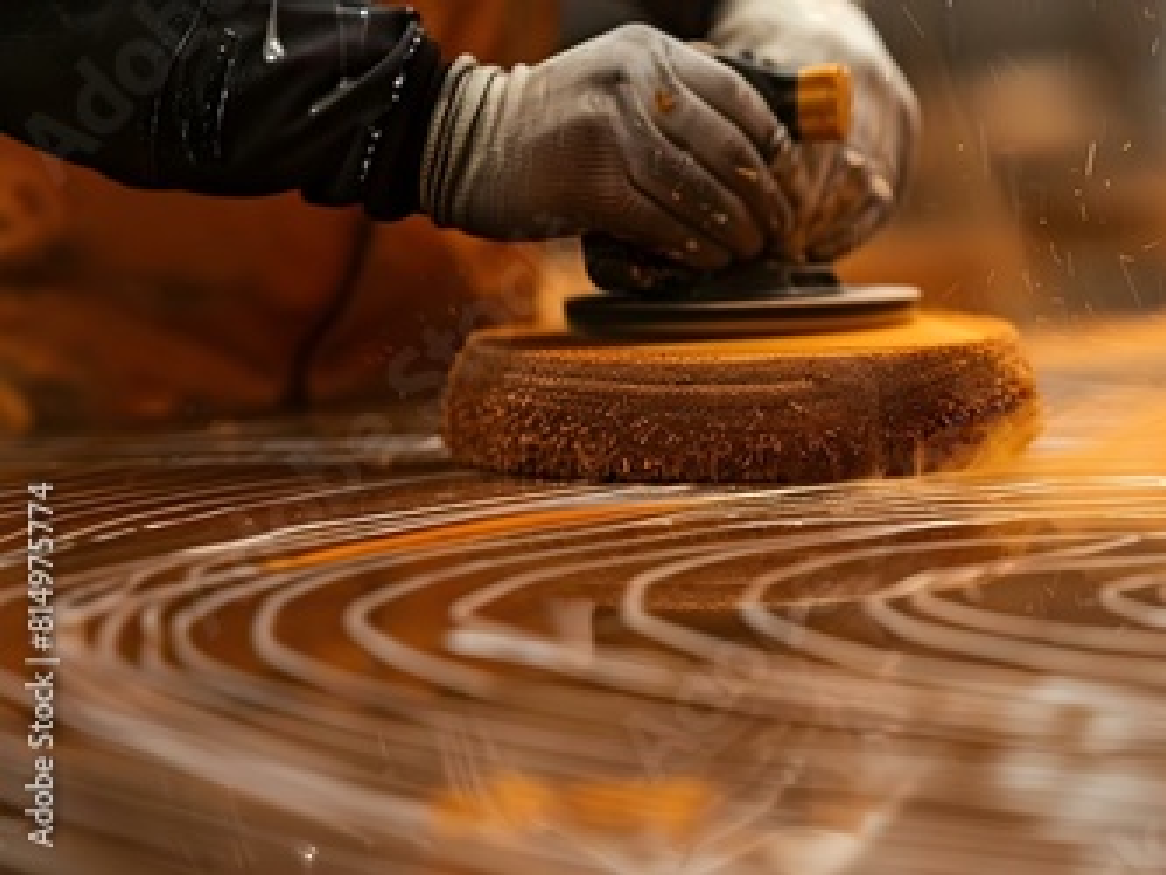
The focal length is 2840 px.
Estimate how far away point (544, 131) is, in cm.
90.1
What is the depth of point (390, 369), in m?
1.192
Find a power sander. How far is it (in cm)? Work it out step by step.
Position in the image: (740, 365)
Endpoints: (446, 393), (1013, 344)
Apparent span = √((1013 - 446)² + (393 - 344)²) = 569 px
Physical span ≈ 18.1 cm
Distance = focal length · physical span / apparent span = 2840 · 18.1 / 569 = 90.3 cm
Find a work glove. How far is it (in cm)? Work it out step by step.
Position in the image: (611, 152)
Endpoints: (428, 134), (782, 152)
Apparent span = √((782 - 428)² + (152 - 134)²) = 354 px
Physical span ≈ 11.4 cm
Distance = focal length · physical span / apparent span = 2840 · 11.4 / 354 = 91.5 cm
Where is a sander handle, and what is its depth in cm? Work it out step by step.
Position in the image: (761, 278)
Endpoints: (660, 295), (845, 68)
Apparent span = √((845 - 660)² + (295 - 68)²) = 293 px
Physical span ≈ 9.7 cm
Distance = focal length · physical span / apparent span = 2840 · 9.7 / 293 = 94.0 cm
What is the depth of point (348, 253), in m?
1.155
